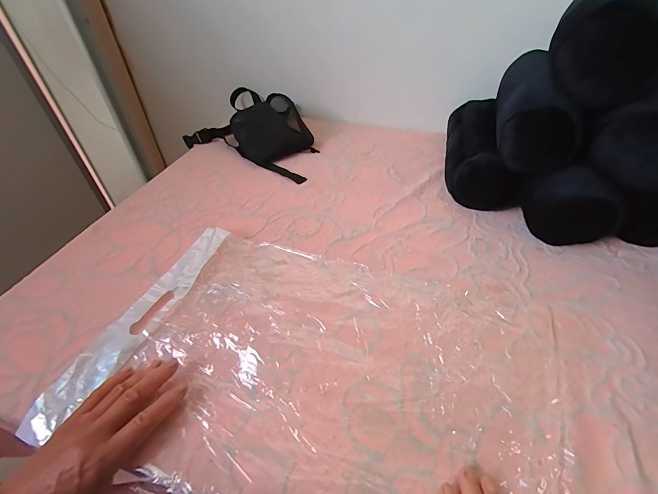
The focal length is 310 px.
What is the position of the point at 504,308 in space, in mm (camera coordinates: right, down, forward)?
(204, 72, 360)

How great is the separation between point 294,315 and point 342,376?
9.0 cm

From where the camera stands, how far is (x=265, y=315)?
1.263 ft

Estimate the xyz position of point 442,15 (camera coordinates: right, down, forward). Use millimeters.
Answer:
(302, -617, 827)

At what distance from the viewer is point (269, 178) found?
62.7cm

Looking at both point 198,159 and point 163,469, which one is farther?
point 198,159

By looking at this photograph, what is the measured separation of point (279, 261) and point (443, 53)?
0.820 m

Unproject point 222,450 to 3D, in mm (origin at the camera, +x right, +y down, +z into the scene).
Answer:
(-101, 192, 293)

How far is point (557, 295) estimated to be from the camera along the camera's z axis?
0.428 meters

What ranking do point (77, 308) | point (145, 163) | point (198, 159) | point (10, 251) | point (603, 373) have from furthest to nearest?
point (145, 163)
point (10, 251)
point (198, 159)
point (77, 308)
point (603, 373)

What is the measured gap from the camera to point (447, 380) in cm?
32.3

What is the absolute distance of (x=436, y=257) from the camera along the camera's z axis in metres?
0.479

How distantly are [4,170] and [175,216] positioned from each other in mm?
534

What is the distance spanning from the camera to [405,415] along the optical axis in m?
0.313

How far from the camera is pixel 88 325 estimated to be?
376 millimetres

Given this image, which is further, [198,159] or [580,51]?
[198,159]

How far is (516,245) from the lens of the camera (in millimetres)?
502

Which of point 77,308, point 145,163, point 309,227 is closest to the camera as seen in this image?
point 77,308

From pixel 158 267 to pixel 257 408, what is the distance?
0.849 feet

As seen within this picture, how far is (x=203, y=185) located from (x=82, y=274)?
0.247 metres

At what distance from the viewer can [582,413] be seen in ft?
1.045

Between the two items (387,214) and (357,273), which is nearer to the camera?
(357,273)

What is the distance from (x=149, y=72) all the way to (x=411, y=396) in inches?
46.22
